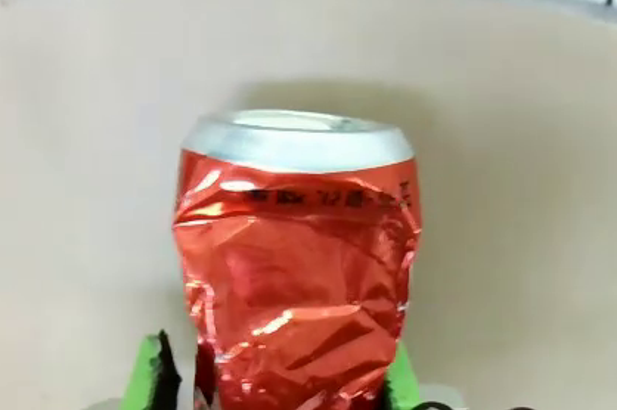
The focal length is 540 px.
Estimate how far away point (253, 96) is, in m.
0.148
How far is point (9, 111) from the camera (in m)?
0.159
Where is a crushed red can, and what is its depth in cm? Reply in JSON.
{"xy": [298, 224], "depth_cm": 10.5}
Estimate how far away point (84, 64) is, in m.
0.151
